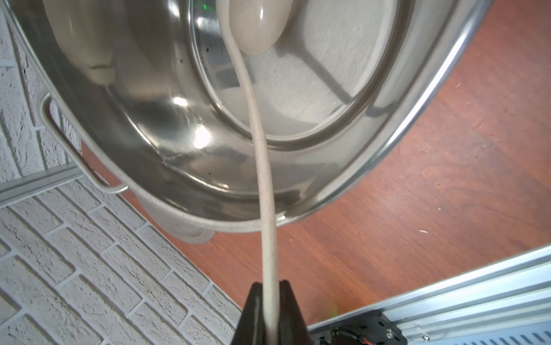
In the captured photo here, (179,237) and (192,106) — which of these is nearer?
(192,106)

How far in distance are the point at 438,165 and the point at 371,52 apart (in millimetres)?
132

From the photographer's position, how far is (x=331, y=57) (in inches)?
7.95

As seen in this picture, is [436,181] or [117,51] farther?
[436,181]

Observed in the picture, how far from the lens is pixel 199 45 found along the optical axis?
0.235m

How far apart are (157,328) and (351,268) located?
0.477 meters

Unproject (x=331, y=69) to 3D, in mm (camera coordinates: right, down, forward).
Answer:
(64, -107, 206)

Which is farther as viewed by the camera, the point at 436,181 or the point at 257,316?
the point at 436,181

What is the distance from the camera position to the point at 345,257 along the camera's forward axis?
1.020 ft

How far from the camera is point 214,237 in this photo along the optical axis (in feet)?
1.417

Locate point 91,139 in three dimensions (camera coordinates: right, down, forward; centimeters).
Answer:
(-14.8, -2.9, 15.8)

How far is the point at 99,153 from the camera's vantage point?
0.158 m

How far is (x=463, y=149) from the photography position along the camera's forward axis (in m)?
0.194

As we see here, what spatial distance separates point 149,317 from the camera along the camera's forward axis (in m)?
0.469

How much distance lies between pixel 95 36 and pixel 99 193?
22.39 inches

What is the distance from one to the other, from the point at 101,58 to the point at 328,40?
212 millimetres

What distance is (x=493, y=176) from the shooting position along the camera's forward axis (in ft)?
0.633

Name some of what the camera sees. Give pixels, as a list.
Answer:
- spoon [256,125]
